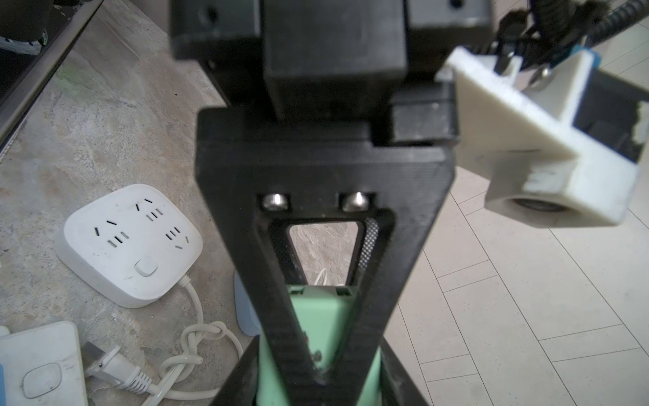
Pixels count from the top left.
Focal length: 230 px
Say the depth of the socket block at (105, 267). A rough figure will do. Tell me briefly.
Its depth is about 19 centimetres.
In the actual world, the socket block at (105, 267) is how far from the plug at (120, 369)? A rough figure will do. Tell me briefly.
I'd say 8 centimetres.
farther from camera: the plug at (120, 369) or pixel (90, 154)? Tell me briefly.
Pixel (90, 154) is the farther one.
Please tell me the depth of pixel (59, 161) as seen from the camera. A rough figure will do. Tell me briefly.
About 22 centimetres.
